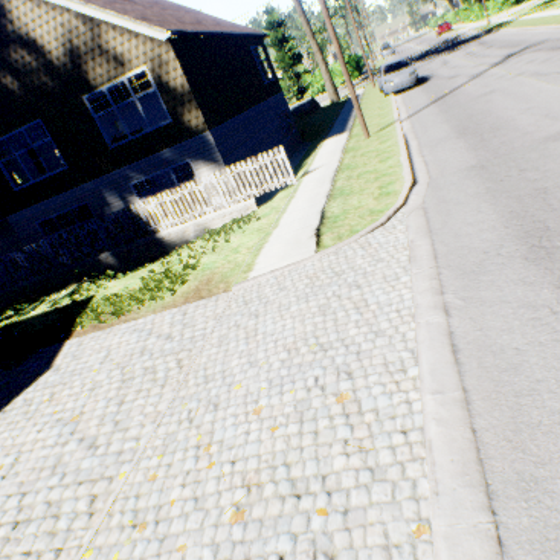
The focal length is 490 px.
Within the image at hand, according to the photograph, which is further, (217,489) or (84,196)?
(84,196)

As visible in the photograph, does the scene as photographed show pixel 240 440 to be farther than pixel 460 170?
No

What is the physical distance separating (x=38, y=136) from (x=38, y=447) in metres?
21.7

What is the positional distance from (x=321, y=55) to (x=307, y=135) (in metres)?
9.62

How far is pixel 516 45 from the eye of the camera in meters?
25.7

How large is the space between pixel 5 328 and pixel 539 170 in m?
13.8

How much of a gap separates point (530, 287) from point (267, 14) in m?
56.8

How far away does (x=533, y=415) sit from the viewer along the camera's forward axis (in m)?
3.84

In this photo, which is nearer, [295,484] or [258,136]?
[295,484]

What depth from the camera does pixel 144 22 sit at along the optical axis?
16.6 metres

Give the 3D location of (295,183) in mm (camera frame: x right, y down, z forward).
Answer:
(525, -3140, 15790)

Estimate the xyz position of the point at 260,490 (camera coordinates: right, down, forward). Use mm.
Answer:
(-163, 1816, 4254)

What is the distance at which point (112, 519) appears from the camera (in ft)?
15.8

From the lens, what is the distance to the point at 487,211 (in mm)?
7731

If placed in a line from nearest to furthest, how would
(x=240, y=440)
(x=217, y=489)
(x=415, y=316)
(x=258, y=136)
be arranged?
1. (x=217, y=489)
2. (x=240, y=440)
3. (x=415, y=316)
4. (x=258, y=136)

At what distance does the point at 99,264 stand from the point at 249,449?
15281mm

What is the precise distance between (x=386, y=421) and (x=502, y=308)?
1937 mm

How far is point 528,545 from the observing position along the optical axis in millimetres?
2987

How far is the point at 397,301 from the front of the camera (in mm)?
6292

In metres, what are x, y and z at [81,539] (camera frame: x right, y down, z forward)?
(-1.89, 2.48, 4.75)

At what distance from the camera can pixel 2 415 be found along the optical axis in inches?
327

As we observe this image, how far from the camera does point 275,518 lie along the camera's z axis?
3.91 metres

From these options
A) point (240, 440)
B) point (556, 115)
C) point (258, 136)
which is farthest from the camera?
point (258, 136)
